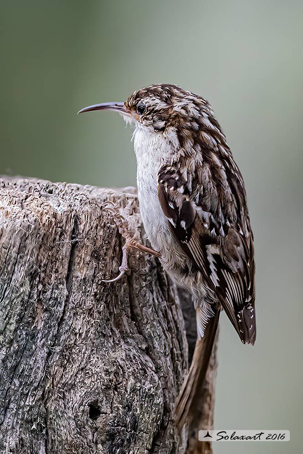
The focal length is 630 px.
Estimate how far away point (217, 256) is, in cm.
18.8
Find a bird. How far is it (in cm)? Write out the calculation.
Location: (193, 215)
Endpoints: (165, 84), (193, 417)
Span in the image = √((193 − 165)² + (417 − 84)²) = 334 px
Physical span ≈ 10.2 cm
Distance from the camera = focal length × physical span / span in the image = 630 × 10.2 / 334 = 19.2 cm
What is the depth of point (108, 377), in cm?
18.2
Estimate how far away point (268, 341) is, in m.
0.246
